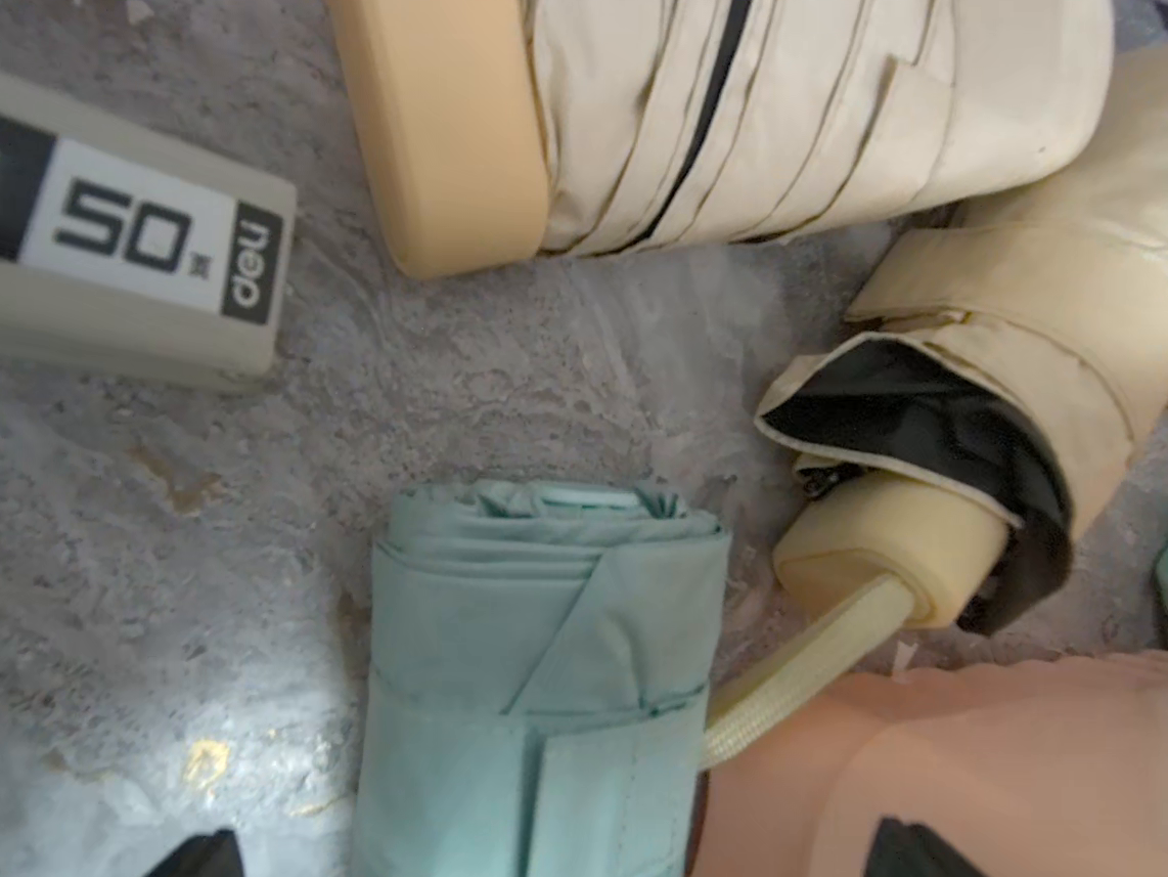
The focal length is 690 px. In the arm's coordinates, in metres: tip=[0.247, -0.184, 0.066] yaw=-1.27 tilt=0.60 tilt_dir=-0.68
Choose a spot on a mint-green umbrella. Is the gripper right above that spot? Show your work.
Mint-green umbrella: at (548, 594)
Spot straight below the gripper: (509, 796)
Error right in the image ≈ 0.007 m
Error up in the image ≈ 0.029 m
Image right, in the arm's axes = (cos(yaw), sin(yaw)) = (cos(-1.27), sin(-1.27)) = (0.296, -0.955)
Image up, in the arm's axes = (-sin(yaw), cos(yaw)) = (0.955, 0.296)
Move = error right · image right + error up · image up = 0.007 · (0.296, -0.955) + 0.029 · (0.955, 0.296) = (0.030, 0.002) m
Target = tip + move = (0.247, -0.184) + (0.030, 0.002) = (0.277, -0.182) m
Length of the move = √(0.030² + 0.002²) = 0.030 m
Lined up (within 0.02 m)? 0.030 ≥ 0.02, so no
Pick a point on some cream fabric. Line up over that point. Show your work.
Cream fabric: at (924, 31)
Spot straight below the gripper: (509, 796)
Error right in the image ≈ 0.078 m
Error up in the image ≈ 0.117 m
Image right, in the arm's axes = (cos(yaw), sin(yaw)) = (cos(-1.27), sin(-1.27)) = (0.296, -0.955)
Image up, in the arm's axes = (-sin(yaw), cos(yaw)) = (0.955, 0.296)
Move = error right · image right + error up · image up = 0.078 · (0.296, -0.955) + 0.117 · (0.955, 0.296) = (0.135, -0.040) m
Target = tip + move = (0.247, -0.184) + (0.135, -0.040) = (0.382, -0.224) m
Length of the move = √(0.135² + (-0.040)²) = 0.141 m
Lined up before moving (within 0.02 m)? 0.141 ≥ 0.02, so no
